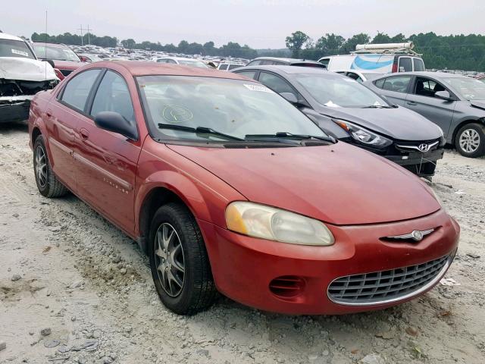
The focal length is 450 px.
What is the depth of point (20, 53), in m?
9.695
